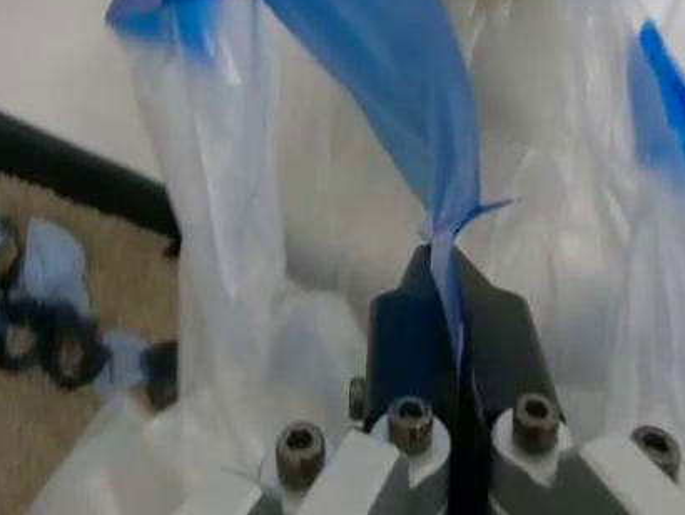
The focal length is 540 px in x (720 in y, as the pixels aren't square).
From the look of it, the point at <154, 310> is 536mm from the camera.
The distance between the lens and the point at <30, 422> is 438mm.
The point at <171, 303> appears at a camera distance of 547mm.
Looking through the camera, the point at <647, 495> is about 64mm away.
